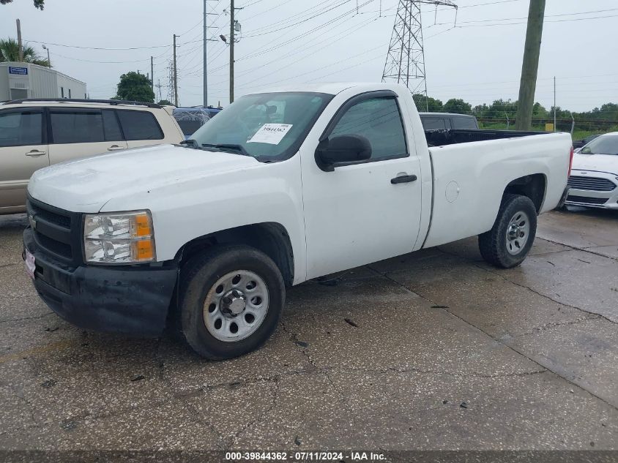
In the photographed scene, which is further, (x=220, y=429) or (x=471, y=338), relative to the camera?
(x=471, y=338)

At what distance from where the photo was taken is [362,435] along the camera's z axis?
2863 mm

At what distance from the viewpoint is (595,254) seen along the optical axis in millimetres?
6689

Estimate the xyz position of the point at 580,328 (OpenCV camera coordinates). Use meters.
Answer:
(2.20, 0.79, 4.35)

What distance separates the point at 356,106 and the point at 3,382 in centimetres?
314

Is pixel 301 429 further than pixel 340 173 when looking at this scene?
No

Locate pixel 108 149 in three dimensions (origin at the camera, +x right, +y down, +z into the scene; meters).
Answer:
(-2.80, -1.14, 7.47)

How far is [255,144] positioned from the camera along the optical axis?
4.02 meters

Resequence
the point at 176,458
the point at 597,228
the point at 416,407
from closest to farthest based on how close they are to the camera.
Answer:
the point at 176,458
the point at 416,407
the point at 597,228

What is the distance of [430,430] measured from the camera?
293 cm

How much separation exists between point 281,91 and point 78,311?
8.36 feet

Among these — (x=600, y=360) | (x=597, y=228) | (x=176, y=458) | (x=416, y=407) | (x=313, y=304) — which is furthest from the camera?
(x=597, y=228)

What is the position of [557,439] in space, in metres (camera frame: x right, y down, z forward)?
(1.33, 1.12, 2.88)

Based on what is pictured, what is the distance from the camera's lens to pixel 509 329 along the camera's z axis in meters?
4.30

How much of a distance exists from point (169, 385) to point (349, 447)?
47.8 inches

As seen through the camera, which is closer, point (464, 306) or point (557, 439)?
point (557, 439)

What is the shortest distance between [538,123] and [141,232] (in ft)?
92.4

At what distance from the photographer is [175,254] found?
3.21 meters

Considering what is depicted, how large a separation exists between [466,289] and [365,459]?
2903 millimetres

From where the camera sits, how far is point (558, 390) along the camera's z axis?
3.37 metres

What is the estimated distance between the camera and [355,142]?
374cm

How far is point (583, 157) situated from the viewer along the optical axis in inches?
387

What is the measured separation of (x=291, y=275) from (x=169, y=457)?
5.22ft
